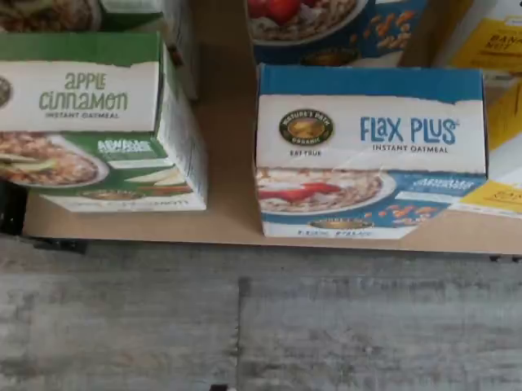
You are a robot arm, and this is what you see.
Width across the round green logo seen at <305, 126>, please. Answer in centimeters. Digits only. 2.1
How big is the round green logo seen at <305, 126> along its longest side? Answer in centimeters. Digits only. 2.9
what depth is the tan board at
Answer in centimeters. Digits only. 48.2
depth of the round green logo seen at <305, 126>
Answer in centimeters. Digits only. 26.7
